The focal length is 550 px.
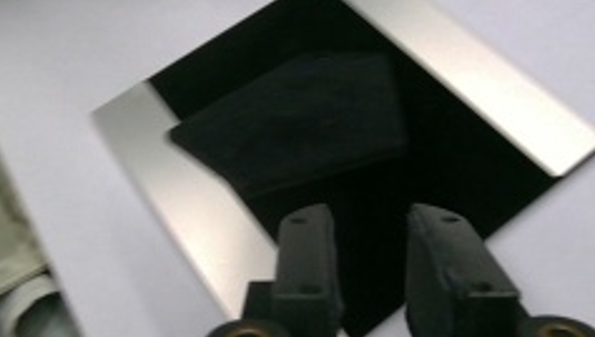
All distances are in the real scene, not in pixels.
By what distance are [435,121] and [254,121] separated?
0.078m

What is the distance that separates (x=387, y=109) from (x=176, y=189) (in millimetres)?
97

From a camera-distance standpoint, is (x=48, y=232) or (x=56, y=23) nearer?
(x=48, y=232)

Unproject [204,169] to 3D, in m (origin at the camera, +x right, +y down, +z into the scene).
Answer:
(-0.040, 0.001, 0.239)

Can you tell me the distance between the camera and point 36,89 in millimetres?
278

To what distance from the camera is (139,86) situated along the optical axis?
0.879 ft

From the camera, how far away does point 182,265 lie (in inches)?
8.57

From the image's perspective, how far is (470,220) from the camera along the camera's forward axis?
205mm

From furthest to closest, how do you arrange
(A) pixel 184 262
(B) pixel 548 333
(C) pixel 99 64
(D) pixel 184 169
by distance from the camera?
1. (C) pixel 99 64
2. (D) pixel 184 169
3. (A) pixel 184 262
4. (B) pixel 548 333

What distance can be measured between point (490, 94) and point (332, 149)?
73 millimetres

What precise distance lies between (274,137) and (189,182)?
4.1 cm

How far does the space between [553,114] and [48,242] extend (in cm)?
21.9

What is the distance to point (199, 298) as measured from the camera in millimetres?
210

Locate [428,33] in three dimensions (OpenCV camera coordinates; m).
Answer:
(0.061, -0.062, 0.258)

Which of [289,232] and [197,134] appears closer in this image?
[289,232]

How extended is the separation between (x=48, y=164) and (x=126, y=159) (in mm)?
37

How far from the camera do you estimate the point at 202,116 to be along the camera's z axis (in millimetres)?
251

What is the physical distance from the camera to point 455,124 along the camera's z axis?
8.97 inches

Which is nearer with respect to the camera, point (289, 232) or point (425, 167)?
point (289, 232)

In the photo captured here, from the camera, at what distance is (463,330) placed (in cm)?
7.1

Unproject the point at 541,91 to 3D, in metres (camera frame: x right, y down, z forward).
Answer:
(0.105, -0.033, 0.233)

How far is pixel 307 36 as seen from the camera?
0.266 meters

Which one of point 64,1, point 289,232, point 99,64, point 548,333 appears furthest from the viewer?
point 64,1
